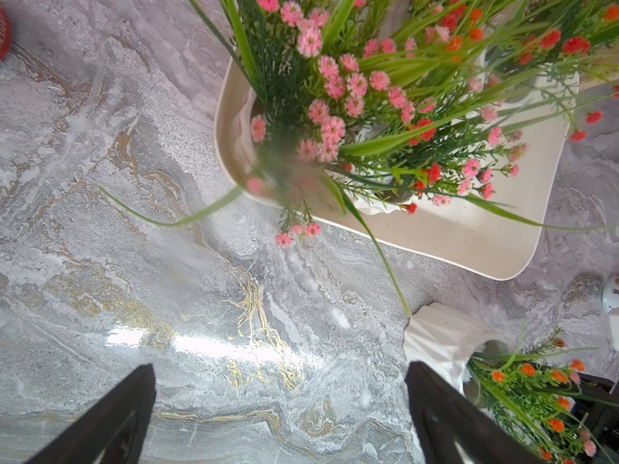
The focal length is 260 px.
[INFO] relative depth the spot at pixel (479, 266) wrt the spot at pixel (100, 34): 11.3 cm
[INFO] measured depth of the spot at pixel (399, 39): 14.1 cm
[INFO] the spot at pixel (497, 324) vs the spot at pixel (28, 360) nearer: the spot at pixel (28, 360)
[INFO] more remote of the spot at pixel (7, 420) and the spot at pixel (344, 31): the spot at pixel (7, 420)
[INFO] the spot at pixel (399, 39) → the spot at pixel (100, 34) length: 24.6 cm
